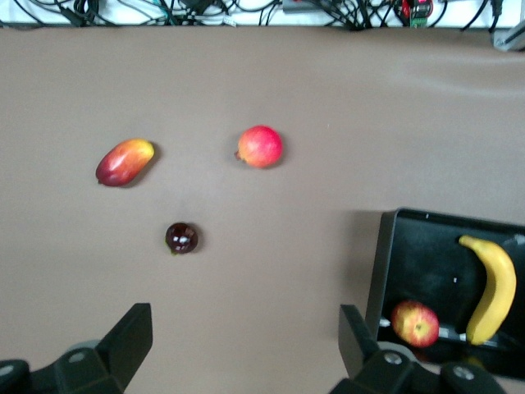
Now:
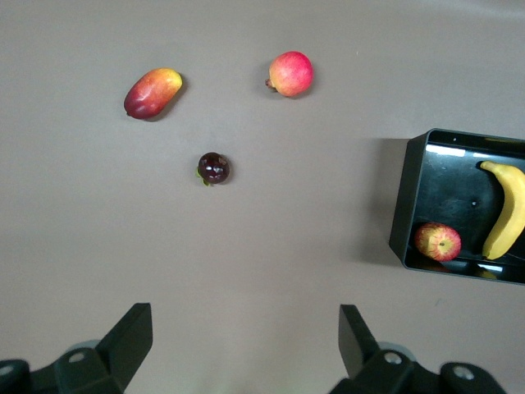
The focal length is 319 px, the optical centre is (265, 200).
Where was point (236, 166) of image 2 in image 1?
[206, 234]
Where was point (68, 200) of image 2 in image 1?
[36, 265]
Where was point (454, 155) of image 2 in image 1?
[430, 229]
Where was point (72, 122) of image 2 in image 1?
[46, 187]
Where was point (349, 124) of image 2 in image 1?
[321, 195]
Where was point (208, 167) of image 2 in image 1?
[175, 238]
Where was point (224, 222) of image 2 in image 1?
[192, 293]
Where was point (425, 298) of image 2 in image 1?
hidden
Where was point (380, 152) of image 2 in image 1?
[353, 224]
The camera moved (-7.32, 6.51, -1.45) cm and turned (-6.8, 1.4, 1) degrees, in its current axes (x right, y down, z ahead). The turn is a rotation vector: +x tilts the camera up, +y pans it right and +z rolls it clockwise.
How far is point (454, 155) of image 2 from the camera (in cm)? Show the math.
Same point in image 1: (430, 229)
Lens distortion: small
Without the rotation = (430, 229) rotated by (6.8, -1.4, -1) degrees = (420, 188)
Parallax in x = 420 − 454 = -34 px
Pixels from centre = 420 − 265 = 155 px
Depth = (focal length × move right − pixels from centre × move ahead) / parallax = (319 × (-7.32) − 155 × (-1.45)) / (-34) = (-2335.08 − (-224.75)) / (-34) = -2110.33 / (-34) = 62.1 cm
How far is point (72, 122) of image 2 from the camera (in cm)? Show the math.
Same point in image 1: (46, 187)
Lens distortion: small
Without the rotation = (46, 187) rotated by (6.8, -1.4, -1) degrees = (31, 152)
Parallax in x = 31 − 72 = -41 px
Pixels from centre = 31 − 265 = -234 px
Depth = (focal length × move right − pixels from centre × move ahead) / parallax = (319 × (-7.32) − (-234) × (-1.45)) / (-41) = (-2335.08 − 339.3) / (-41) = -2674.38 / (-41) = 65.2 cm
